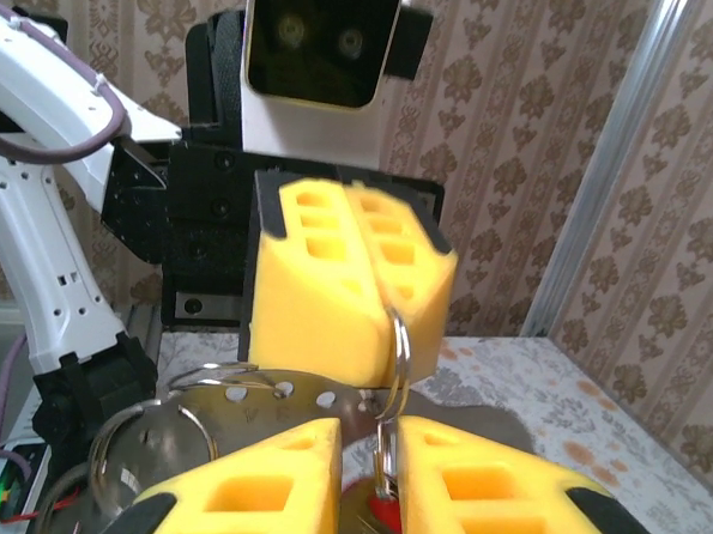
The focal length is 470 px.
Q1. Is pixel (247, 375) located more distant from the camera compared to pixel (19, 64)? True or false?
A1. false

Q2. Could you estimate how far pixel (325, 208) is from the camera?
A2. It's about 4.9 inches away.

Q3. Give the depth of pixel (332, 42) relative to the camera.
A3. Its depth is about 5.5 inches.

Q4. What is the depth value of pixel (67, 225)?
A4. It's 15.8 inches away.

